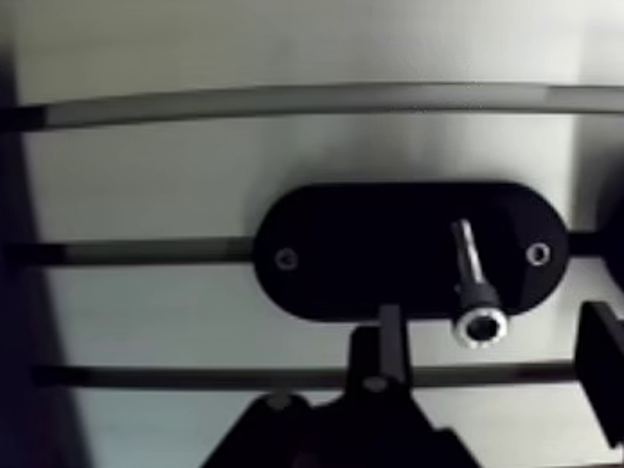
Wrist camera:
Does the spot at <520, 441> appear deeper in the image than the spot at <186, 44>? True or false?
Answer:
true
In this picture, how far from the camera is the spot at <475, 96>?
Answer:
22.1 centimetres
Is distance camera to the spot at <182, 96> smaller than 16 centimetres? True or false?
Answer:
false
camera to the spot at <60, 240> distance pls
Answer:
23.8 centimetres
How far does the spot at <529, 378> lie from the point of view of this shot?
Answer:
24.5 centimetres
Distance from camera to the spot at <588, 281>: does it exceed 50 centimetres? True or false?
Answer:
false
